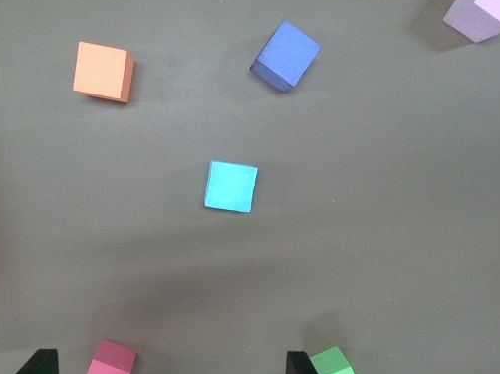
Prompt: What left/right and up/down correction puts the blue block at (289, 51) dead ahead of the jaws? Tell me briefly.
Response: The move is 12.2 cm to the right and 23.6 cm up.

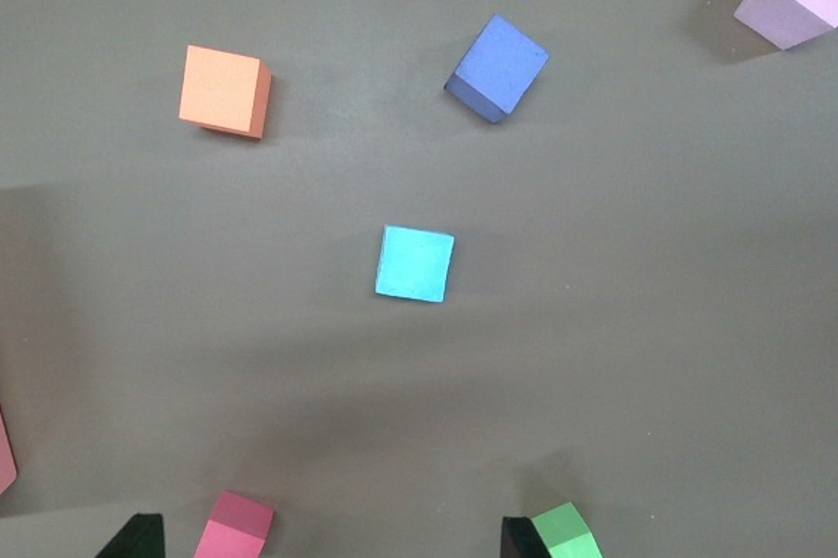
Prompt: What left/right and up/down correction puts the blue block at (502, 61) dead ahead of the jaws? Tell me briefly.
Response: The move is 11.9 cm to the right and 24.4 cm up.

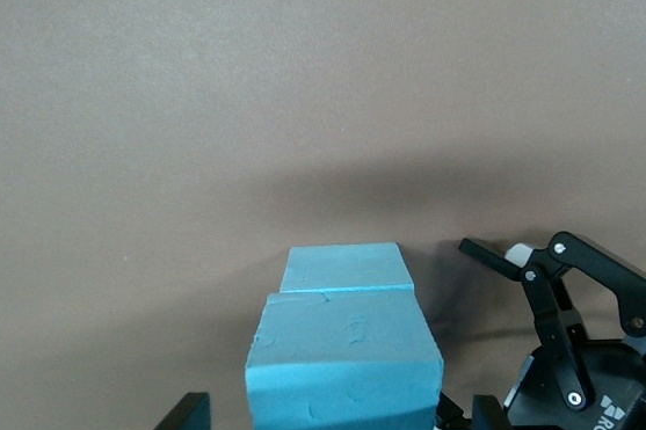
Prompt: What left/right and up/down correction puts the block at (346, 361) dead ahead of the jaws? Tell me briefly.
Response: The move is 0.3 cm to the right and 2.8 cm up.

